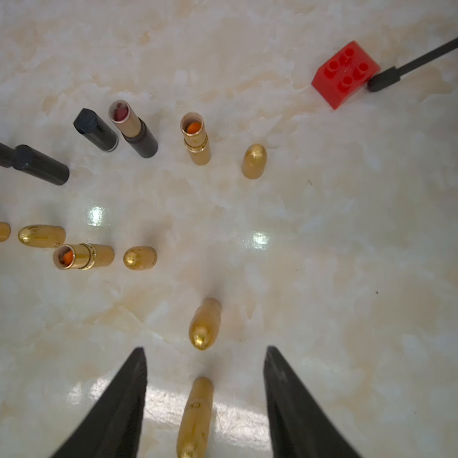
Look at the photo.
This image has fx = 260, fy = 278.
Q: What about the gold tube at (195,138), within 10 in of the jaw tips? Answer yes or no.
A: Yes
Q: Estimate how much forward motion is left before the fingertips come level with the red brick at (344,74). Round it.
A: 7 in
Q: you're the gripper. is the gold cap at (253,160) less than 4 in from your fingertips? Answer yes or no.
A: No
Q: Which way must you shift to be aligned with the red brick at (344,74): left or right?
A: Right
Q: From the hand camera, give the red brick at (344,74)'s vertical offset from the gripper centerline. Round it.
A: Up: 4 in
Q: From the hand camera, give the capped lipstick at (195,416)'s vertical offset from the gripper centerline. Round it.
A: Down: 4 in
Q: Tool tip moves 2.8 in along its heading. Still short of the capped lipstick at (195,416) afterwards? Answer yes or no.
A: No
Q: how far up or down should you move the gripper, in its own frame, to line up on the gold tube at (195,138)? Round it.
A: Up: 2 in
